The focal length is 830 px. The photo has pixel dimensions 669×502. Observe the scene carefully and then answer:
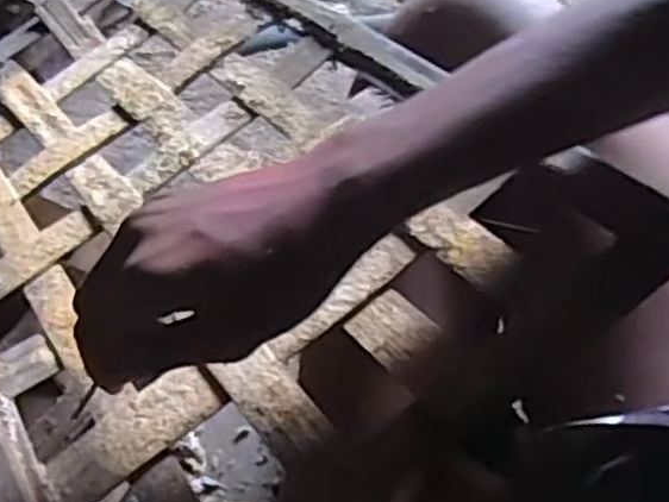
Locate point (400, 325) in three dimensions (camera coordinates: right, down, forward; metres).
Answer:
(0.030, 0.034, 0.389)

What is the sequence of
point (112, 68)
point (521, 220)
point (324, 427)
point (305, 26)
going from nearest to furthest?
point (324, 427) < point (521, 220) < point (305, 26) < point (112, 68)

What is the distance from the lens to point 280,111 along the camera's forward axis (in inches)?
20.03

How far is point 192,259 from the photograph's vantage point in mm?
326

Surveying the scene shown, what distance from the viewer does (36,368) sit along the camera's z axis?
43.8 centimetres

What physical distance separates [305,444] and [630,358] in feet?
0.581

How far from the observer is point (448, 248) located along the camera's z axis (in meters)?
0.402

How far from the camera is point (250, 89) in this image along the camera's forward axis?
0.533m

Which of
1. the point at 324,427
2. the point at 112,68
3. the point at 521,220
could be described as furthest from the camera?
the point at 112,68

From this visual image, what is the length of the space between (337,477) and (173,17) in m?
0.404

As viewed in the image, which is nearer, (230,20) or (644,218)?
(644,218)

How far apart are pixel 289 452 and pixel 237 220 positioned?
0.104 meters

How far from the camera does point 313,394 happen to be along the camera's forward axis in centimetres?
37.5

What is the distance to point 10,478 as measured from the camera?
1.271 feet

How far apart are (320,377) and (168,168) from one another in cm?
19.6

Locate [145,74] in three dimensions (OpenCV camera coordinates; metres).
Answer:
(-0.133, -0.124, 0.578)

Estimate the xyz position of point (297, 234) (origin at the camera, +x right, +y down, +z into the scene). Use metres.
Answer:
(-0.016, -0.006, 0.337)

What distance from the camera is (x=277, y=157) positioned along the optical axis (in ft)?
1.589

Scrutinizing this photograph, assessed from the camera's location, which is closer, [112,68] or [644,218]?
[644,218]

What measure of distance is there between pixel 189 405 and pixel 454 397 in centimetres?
12.6

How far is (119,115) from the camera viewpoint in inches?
22.24

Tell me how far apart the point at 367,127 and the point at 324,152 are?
0.021m
